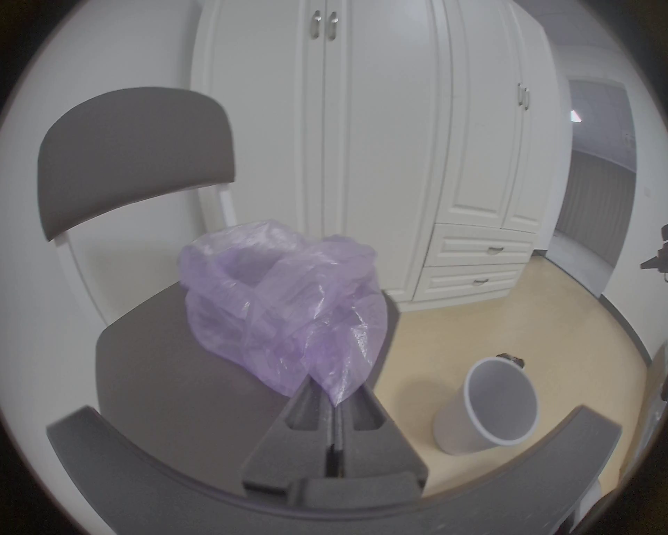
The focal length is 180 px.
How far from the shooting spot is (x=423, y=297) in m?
0.780

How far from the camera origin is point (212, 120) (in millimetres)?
253

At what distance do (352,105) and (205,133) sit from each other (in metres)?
0.378

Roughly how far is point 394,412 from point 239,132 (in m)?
0.940

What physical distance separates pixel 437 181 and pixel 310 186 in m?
0.414

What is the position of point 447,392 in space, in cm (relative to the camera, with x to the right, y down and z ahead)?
(38.9, 42.7, 47.9)

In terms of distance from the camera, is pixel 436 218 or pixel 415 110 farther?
pixel 436 218

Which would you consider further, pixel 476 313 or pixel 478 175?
pixel 476 313

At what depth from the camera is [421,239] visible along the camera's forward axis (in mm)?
625

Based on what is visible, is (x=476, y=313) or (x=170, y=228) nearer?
(x=170, y=228)

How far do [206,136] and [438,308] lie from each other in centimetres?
108.9

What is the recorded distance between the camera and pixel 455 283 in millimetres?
759

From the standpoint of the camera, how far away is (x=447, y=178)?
51.1cm

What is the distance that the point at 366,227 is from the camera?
1.917 feet

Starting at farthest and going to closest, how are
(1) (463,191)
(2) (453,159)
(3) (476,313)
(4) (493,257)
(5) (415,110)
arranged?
(3) (476,313)
(4) (493,257)
(1) (463,191)
(2) (453,159)
(5) (415,110)

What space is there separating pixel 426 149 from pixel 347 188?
0.935 ft

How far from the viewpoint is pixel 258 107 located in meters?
0.367

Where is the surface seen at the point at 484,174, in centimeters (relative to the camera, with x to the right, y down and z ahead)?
(56.0, -34.8, 50.3)

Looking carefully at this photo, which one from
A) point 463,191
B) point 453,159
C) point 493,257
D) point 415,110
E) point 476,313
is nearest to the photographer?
point 415,110

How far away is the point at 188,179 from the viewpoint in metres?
0.255

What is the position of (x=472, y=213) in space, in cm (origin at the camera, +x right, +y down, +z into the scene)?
(53.7, -21.3, 58.0)

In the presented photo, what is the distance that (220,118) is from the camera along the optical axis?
10.49 inches

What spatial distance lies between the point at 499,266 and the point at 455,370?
592 mm
